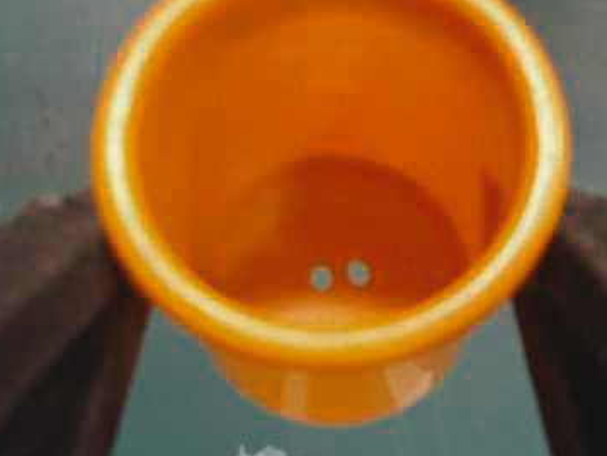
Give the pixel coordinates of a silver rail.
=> No silver rail visible.
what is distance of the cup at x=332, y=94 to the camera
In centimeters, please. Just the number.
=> 14.2
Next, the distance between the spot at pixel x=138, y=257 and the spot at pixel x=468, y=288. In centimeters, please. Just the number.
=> 3.2
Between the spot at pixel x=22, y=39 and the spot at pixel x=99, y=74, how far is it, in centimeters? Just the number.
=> 2.3
